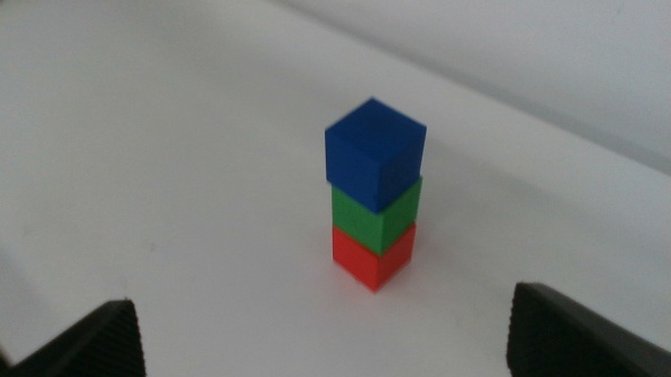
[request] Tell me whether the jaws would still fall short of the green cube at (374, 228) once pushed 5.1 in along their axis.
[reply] Yes.
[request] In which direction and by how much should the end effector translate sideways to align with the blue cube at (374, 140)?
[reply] Right: 3.8 cm.
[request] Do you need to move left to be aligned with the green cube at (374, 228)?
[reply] No.
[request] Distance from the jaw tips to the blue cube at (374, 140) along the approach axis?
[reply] 23.5 cm.
